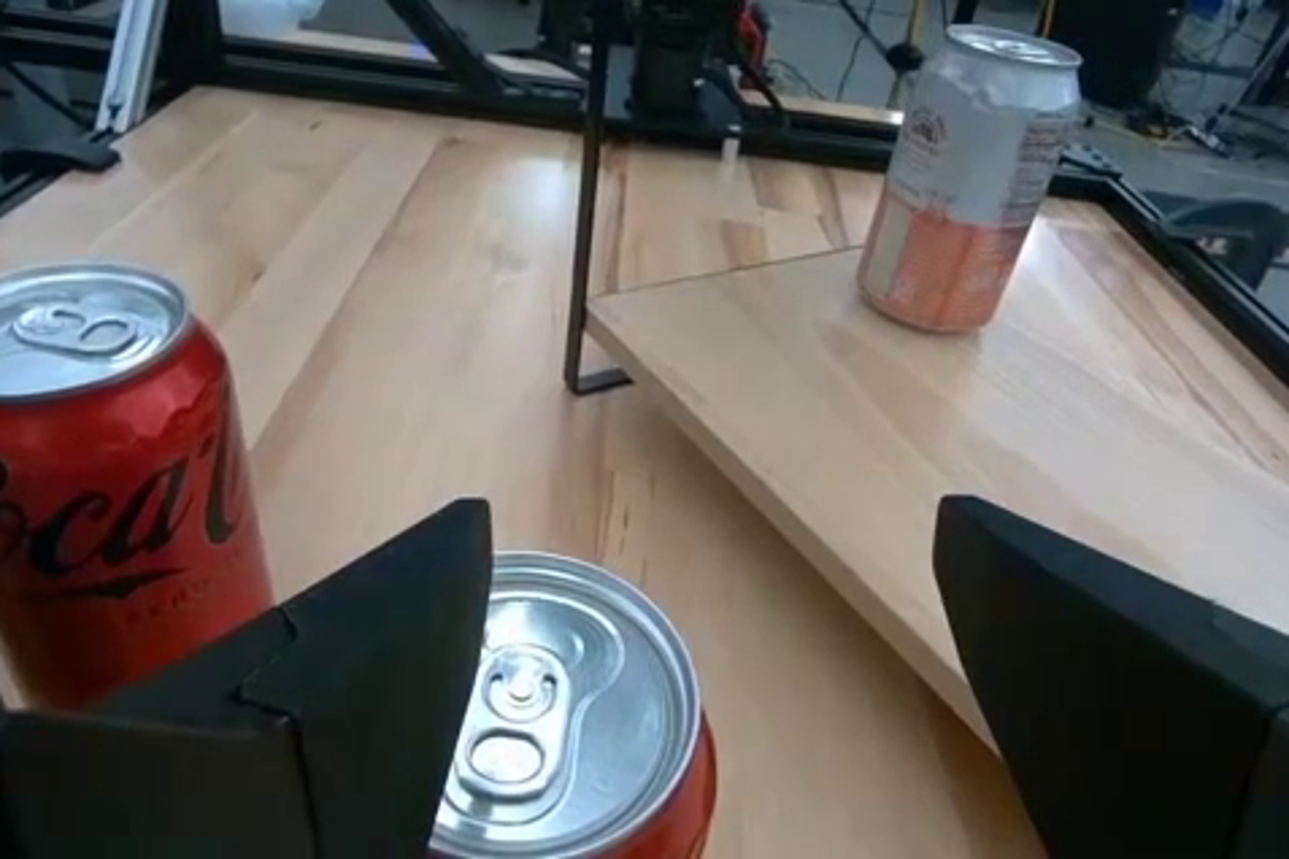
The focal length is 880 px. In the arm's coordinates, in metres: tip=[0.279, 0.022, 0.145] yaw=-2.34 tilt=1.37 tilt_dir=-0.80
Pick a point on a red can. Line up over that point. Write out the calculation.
Red can: at (555, 714)
Where the gripper would land: (683, 721)
Gap right in the picture ≈ -0.018 m
Gap up in the picture ≈ -0.001 m
Picture right, in the arm's axes = (cos(yaw), sin(yaw)) = (cos(-2.34), sin(-2.34)) = (-0.696, -0.718)
Picture up, in the arm's axes = (-sin(yaw), cos(yaw)) = (0.718, -0.696)
Move = gap right * picture right + gap up * picture up = -0.018 * (-0.696, -0.718) + (-0.001) * (0.718, -0.696) = (0.012, 0.014) m
Target = tip + move = (0.279, 0.022) + (0.012, 0.014) = (0.291, 0.036) m
Length of the move = sqrt(0.012^2 + 0.014^2) = 0.018 m
Lined up before moving (within 0.02 m)? 0.018 < 0.02, so yes
